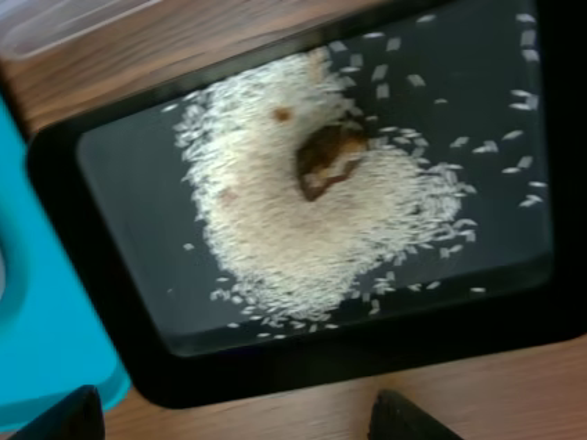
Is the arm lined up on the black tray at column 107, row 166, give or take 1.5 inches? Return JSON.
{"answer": false}
